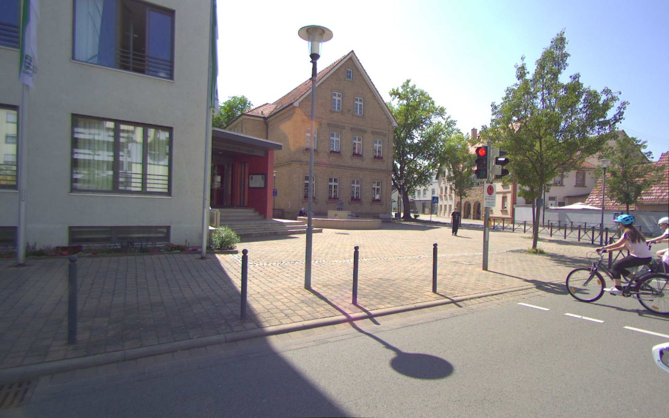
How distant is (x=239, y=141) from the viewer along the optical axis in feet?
52.6

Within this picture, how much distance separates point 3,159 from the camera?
8.52m

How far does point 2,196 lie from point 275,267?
672 centimetres

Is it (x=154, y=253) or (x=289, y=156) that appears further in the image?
(x=289, y=156)

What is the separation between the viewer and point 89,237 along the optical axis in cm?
975

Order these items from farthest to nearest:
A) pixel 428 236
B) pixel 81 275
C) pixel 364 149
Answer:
pixel 364 149, pixel 428 236, pixel 81 275

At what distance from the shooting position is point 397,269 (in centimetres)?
825

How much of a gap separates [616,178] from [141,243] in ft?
112

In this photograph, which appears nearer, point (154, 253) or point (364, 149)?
point (154, 253)

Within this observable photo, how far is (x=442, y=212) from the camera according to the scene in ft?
221

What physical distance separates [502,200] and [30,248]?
158ft

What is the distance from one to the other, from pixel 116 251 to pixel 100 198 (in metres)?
1.96

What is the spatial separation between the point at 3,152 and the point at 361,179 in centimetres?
2768

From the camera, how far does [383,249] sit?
1165 centimetres

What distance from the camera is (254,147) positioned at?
57.1 feet

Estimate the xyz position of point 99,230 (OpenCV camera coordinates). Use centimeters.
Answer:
(-667, 50, 965)

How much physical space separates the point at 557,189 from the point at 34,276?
1999 inches

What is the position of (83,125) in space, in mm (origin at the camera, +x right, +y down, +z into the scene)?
(-6871, -2245, 9301)

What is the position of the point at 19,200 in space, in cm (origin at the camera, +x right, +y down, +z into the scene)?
(-761, -26, 822)

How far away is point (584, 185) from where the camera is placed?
44.0 m

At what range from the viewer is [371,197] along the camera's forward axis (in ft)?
113

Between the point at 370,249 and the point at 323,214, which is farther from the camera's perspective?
the point at 323,214

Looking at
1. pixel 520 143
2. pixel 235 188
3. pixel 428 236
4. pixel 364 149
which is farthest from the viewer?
pixel 364 149
